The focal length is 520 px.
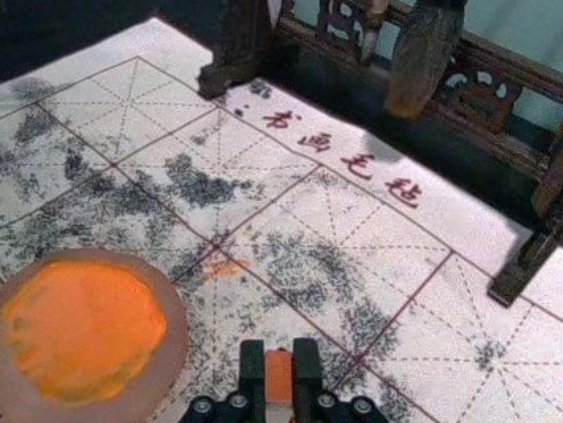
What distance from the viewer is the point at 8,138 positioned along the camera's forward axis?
35.3cm

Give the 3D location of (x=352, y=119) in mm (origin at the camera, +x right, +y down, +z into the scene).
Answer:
(53, -69, 393)

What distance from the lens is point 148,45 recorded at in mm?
450

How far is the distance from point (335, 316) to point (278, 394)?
0.434 ft

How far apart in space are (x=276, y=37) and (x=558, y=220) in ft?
0.803

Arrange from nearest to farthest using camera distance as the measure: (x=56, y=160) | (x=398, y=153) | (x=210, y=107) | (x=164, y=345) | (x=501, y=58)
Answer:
(x=164, y=345) → (x=501, y=58) → (x=56, y=160) → (x=398, y=153) → (x=210, y=107)

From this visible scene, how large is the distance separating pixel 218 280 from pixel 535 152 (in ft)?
0.616

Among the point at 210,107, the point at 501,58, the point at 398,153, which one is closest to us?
the point at 501,58

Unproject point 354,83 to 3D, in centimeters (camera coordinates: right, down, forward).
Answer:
(6.0, -10.5, 42.6)

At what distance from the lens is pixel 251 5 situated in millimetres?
374

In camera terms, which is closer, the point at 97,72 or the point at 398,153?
the point at 398,153

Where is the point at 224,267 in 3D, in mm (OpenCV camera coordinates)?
(-33, 31, 293)

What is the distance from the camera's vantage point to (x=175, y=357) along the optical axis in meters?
0.241

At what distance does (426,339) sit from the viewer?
0.272 meters

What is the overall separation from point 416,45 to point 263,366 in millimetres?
196

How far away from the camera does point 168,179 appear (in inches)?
13.29

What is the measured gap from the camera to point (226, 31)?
37.7 cm

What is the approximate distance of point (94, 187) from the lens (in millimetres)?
327

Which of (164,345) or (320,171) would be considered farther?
(320,171)

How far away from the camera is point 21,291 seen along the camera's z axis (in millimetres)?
256

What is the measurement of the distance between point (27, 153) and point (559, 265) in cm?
34.5

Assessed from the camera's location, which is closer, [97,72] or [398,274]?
[398,274]

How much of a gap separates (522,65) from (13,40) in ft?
1.332
